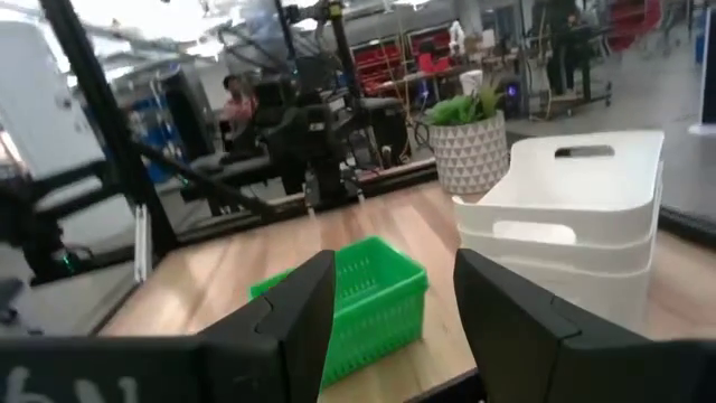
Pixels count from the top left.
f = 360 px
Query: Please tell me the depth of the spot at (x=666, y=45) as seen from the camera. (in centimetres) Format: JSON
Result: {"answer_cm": 353}
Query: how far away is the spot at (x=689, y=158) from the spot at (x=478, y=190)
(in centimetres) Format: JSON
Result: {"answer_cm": 234}
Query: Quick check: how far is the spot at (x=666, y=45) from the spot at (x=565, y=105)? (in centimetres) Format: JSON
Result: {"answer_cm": 114}
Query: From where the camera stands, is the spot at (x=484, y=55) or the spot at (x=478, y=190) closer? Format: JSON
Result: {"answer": "spot at (x=478, y=190)"}
